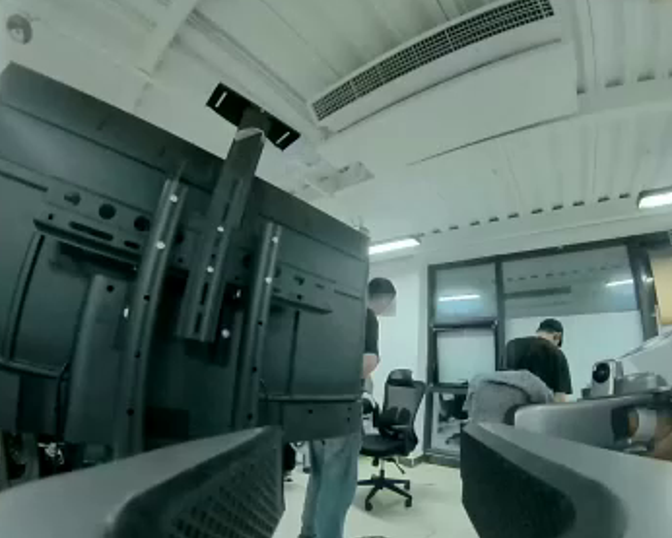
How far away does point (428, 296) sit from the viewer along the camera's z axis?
393.3cm

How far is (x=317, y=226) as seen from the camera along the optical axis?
937mm

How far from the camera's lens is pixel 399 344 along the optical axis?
3.925m

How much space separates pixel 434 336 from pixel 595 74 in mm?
3367

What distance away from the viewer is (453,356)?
3.520m

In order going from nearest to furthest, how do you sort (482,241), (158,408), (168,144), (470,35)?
(158,408), (168,144), (470,35), (482,241)

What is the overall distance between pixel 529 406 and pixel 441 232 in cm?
383.5

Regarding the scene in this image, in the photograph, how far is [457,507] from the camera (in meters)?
1.912

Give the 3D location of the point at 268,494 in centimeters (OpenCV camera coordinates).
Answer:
(-2.3, 6.9, 7.6)

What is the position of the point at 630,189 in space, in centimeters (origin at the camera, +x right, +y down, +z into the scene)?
(294.3, -87.9, 207.5)

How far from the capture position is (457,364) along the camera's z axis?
345.9 centimetres

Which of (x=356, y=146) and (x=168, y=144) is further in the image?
(x=356, y=146)

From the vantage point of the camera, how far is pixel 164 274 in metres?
0.488

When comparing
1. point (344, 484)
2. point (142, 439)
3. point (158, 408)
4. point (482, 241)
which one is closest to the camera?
point (142, 439)

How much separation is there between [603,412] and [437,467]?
153.35 inches

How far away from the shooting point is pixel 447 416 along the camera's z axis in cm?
346.6

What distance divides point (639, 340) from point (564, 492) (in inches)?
154.14

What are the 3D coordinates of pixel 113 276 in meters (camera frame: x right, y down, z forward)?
(-0.427, 0.010, 0.506)

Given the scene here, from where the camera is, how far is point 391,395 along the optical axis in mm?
2776

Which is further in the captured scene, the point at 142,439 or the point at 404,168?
the point at 404,168

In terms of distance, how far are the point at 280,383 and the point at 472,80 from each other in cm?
163.7

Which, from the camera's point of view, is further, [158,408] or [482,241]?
[482,241]

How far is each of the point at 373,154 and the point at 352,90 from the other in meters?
0.546
